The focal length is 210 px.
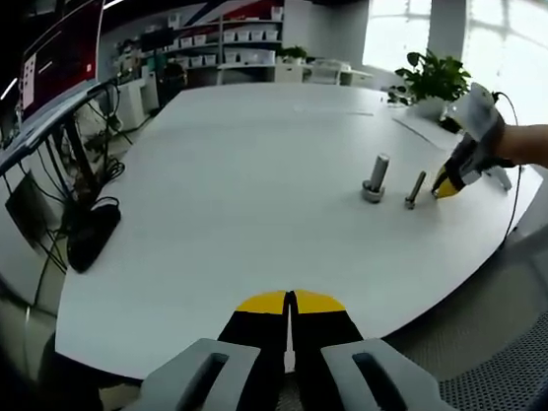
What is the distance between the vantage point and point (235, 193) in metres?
0.289

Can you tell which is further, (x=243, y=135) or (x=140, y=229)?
(x=243, y=135)

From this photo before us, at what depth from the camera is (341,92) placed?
0.912m

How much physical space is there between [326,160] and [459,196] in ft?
0.953

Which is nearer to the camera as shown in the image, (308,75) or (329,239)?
(329,239)

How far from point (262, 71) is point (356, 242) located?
3951mm

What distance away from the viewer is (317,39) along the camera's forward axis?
3.274 meters

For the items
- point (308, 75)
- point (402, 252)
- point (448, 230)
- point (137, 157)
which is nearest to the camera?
point (402, 252)

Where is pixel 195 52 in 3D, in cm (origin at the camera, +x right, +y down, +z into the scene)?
(-176.7, -328.2, 339.8)

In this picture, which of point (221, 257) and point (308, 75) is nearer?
point (221, 257)

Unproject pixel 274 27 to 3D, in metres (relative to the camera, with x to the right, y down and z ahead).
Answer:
(-0.053, -3.744, 3.198)

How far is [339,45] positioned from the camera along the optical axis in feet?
10.730

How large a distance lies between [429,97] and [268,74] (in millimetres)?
2860

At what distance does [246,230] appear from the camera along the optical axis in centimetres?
24.1

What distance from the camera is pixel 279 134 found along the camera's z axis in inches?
17.45

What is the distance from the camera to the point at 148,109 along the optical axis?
2.946 m

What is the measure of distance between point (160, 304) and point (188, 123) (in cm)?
49.3

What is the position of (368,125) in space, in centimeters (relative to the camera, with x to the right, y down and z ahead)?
(27.2, -23.2, 53.0)

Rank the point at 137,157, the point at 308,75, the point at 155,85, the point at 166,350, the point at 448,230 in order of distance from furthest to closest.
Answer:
the point at 155,85, the point at 308,75, the point at 137,157, the point at 448,230, the point at 166,350

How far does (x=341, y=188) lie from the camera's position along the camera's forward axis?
0.983ft

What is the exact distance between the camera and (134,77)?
8.951 ft

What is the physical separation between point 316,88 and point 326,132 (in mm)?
643
